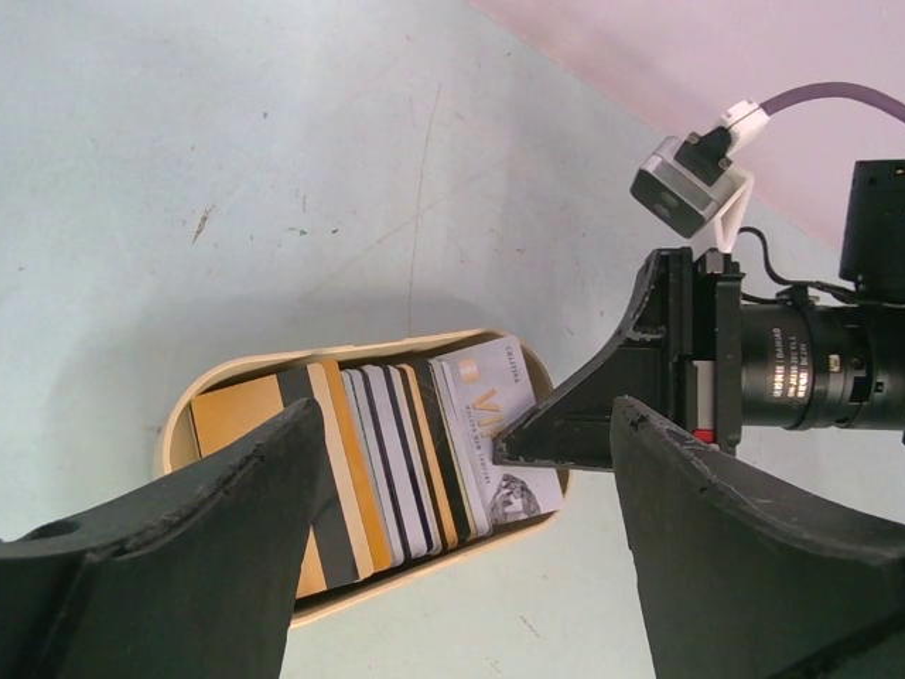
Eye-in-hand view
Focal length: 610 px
Q1. Distance the end effector must still advance to draw even with the white card at (506,416)? Answer in inches.
A1. 3.1

Q2. How far must I translate sideways so my jaws align with the white card at (506,416)? Answer in inches. Use signs: + is right.
A2. 0.7

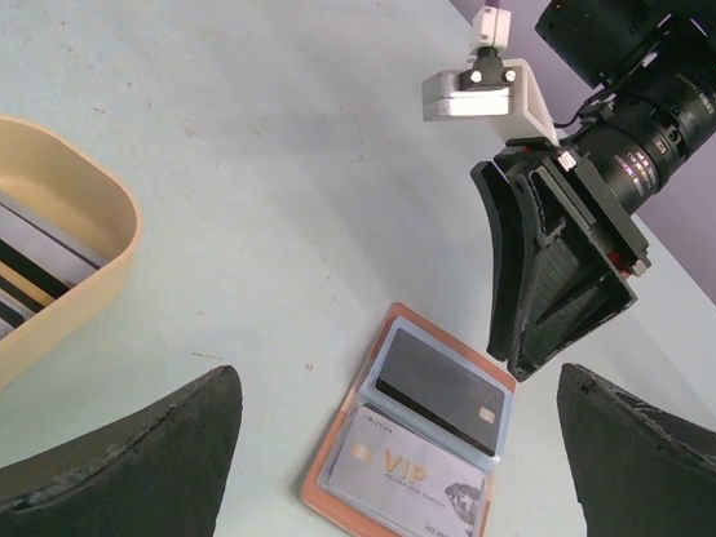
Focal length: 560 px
Q3. Distance the end effector must still advance to draw even with the oval tan tray at (23,342)? Answer in inches.
A3. 2.0

Q4. How far must I translate sideways so my jaws align with the oval tan tray at (23,342)? Answer in inches. Count right as positive.
A4. -6.0

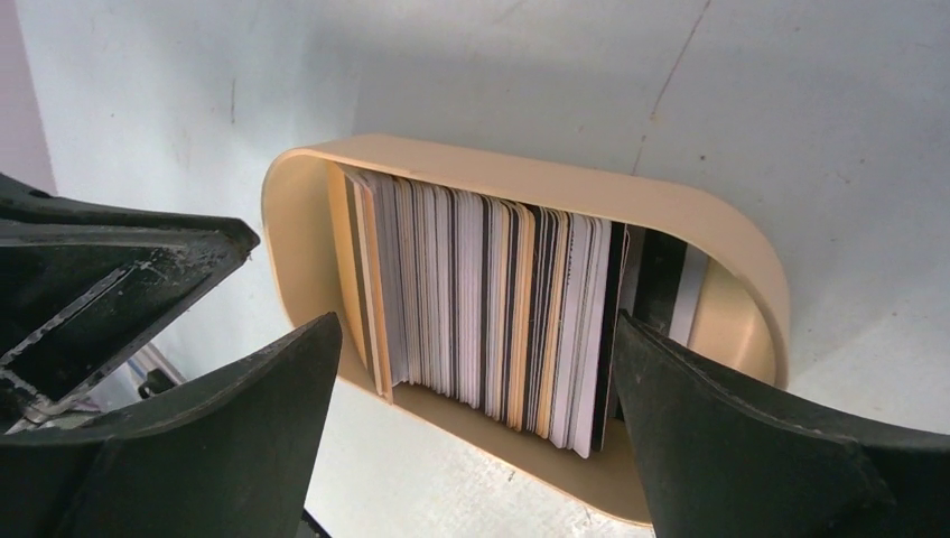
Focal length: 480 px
Q5. Distance the end effector must still advance to draw even with the oval tan tray at (694,213)? Answer in inches.
A5. 0.3

Q6. How far must I translate sideways so my jaws align with the oval tan tray at (694,213)? Answer in inches. Count right as positive.
A6. 2.2

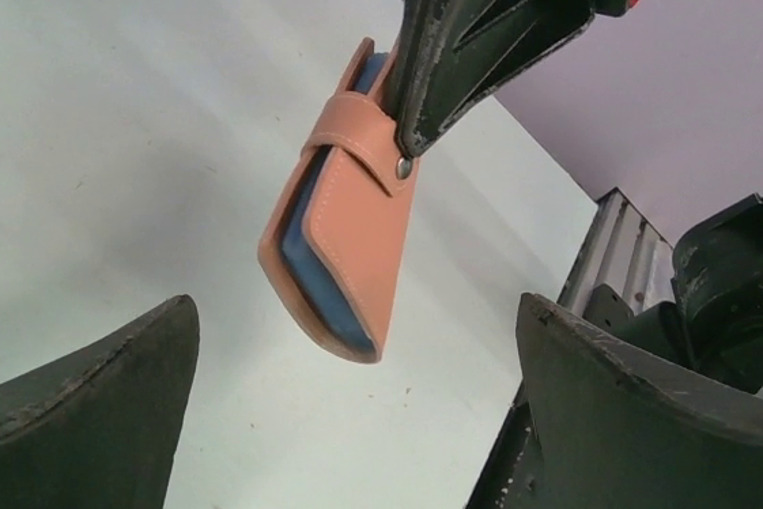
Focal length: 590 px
Q7. Distance the end effector must still advance to draw even with the blue credit card at (328,281)? Answer in inches.
A7. 0.9

Q8. How far must I translate sideways so my jaws align with the blue credit card at (328,281)? Answer in inches. Count right as positive.
A8. -0.4

